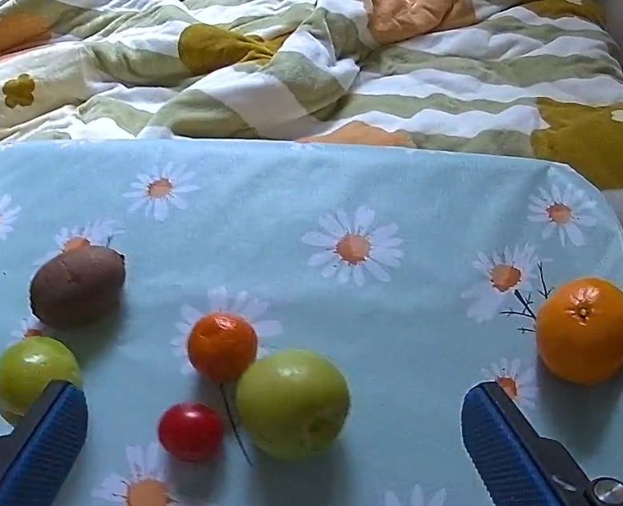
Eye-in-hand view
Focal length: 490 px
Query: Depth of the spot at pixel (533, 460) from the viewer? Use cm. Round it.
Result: Roughly 8 cm.
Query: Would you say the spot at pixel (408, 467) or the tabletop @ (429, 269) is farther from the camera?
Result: My answer is the tabletop @ (429, 269).
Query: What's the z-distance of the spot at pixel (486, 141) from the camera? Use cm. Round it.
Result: 54 cm.
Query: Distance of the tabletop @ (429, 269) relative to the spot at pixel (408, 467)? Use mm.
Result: That's roughly 121 mm.
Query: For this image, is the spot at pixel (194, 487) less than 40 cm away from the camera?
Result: yes
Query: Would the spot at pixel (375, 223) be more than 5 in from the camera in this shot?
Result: yes
